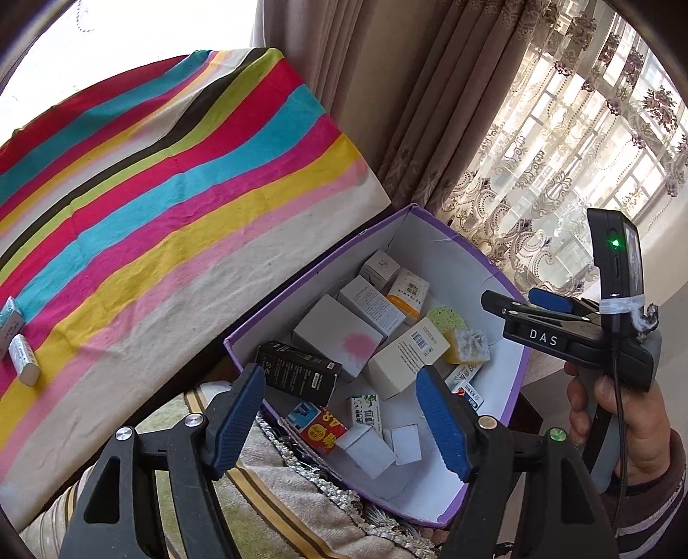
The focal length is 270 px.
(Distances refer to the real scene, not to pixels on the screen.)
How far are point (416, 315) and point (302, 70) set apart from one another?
449mm

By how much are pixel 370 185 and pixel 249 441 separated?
328mm

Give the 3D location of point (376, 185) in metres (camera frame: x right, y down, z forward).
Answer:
(0.050, -0.155, 0.341)

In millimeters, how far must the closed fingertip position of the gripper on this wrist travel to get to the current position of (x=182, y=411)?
116

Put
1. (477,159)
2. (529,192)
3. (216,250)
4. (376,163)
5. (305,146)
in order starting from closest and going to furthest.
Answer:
(216,250)
(305,146)
(529,192)
(477,159)
(376,163)

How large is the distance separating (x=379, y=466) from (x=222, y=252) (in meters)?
0.251

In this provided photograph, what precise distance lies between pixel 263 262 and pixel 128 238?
0.533 feet

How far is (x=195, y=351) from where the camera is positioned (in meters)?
0.182

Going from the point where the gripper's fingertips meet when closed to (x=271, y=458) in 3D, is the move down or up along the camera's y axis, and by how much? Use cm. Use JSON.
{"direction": "down", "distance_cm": 6.4}

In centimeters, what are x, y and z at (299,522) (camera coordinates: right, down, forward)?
(-2.1, 11.4, 9.8)

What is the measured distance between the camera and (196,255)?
0.226 m

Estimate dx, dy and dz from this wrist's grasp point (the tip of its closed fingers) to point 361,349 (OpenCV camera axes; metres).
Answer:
(0.025, 0.025, 0.166)

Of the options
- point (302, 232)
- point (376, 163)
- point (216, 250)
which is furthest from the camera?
point (376, 163)

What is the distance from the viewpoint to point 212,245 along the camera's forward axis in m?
0.236

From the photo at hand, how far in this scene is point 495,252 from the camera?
95.8 cm

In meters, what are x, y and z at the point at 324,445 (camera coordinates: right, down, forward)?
(-0.016, 0.149, 0.238)

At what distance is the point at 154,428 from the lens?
128 mm

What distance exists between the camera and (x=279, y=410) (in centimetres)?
26.4

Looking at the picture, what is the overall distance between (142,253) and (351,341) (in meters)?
0.248

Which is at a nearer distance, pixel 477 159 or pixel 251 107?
pixel 251 107

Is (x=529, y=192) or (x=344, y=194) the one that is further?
(x=529, y=192)

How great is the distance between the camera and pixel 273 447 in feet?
0.488

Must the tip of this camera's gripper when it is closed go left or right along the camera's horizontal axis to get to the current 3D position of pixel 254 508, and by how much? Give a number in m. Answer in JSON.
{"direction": "left", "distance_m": 0.043}

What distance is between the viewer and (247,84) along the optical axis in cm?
30.5

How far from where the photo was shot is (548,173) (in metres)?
0.612

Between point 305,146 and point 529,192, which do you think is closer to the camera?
point 305,146

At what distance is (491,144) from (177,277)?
1.038 m
